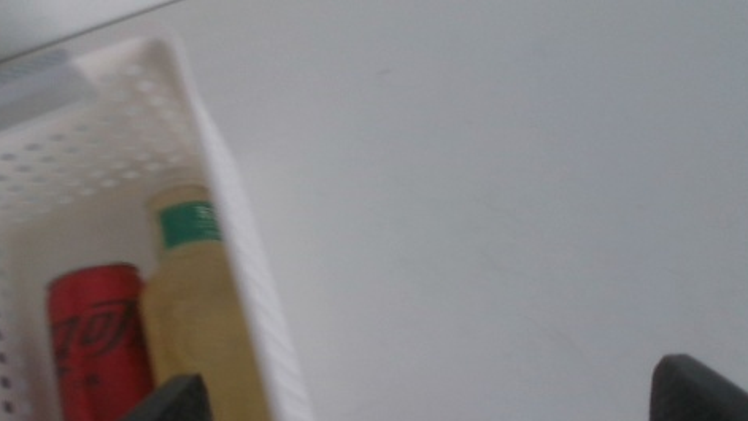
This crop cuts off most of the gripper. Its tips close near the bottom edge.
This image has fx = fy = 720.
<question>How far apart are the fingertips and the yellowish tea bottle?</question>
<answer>approximately 11.3 in</answer>
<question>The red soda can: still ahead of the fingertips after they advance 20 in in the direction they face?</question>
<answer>no</answer>
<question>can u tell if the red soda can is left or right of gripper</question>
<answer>left</answer>
